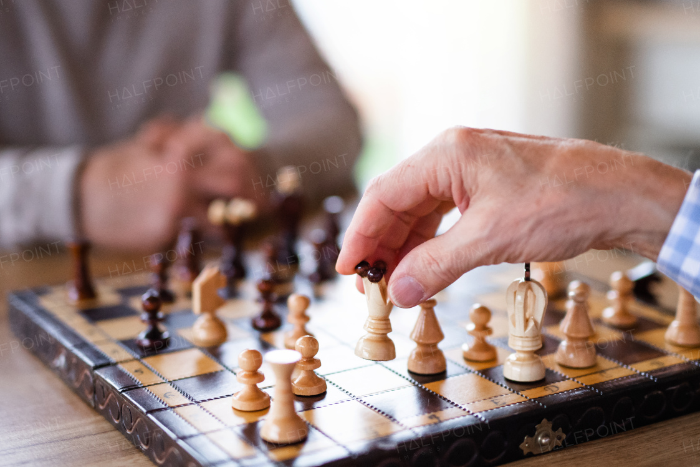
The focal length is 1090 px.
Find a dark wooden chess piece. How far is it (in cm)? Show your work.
Pixel: (188, 251)
Edges: (187, 284), (189, 218)
Size in the image = √((189 - 187)² + (284 - 218)²) = 66 px
True size ≈ 6.5 cm
Distance from the camera = focal length × true size / size in the image = 1090 × 6.5 / 66 = 107.3 cm
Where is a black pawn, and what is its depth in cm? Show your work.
Pixel: (152, 322)
Edges: (151, 290), (154, 349)
Size in the image = √((154 - 151)² + (349 - 290)²) = 59 px
True size ≈ 4.6 cm
Distance from the camera = focal length × true size / size in the image = 1090 × 4.6 / 59 = 85.0 cm
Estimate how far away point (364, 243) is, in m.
0.78
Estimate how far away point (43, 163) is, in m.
1.38
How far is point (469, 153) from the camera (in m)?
0.71
